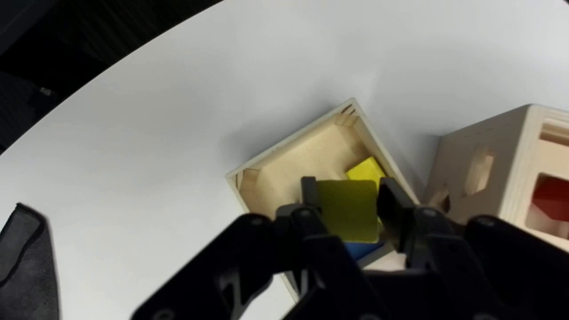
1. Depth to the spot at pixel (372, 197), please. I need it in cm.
16.3 centimetres.
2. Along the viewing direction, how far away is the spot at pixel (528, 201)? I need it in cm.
18.8 centimetres.
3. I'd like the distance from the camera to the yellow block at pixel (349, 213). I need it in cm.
16.2 centimetres.
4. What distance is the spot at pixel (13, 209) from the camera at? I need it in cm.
37.6 centimetres.
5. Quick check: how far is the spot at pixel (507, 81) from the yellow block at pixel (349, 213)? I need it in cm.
27.7 centimetres.
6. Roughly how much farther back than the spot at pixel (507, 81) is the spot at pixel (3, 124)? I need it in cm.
87.1 centimetres.
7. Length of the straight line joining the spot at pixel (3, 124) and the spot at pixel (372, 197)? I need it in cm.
150.9 centimetres.
